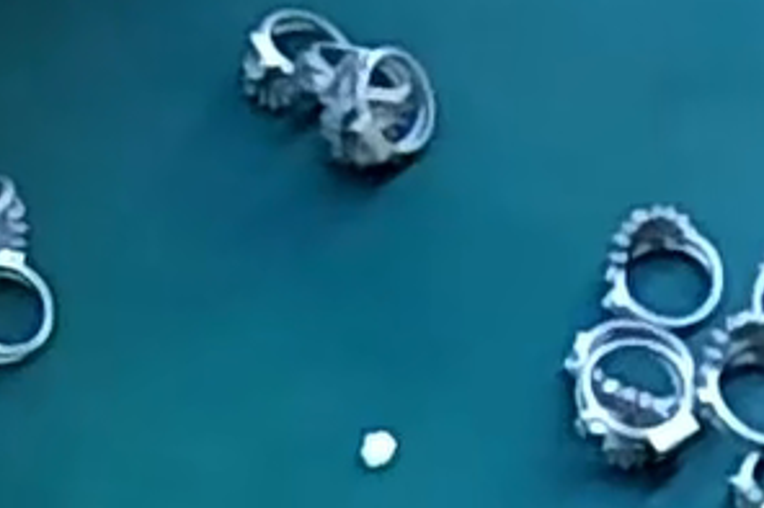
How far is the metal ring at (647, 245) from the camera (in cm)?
32.7
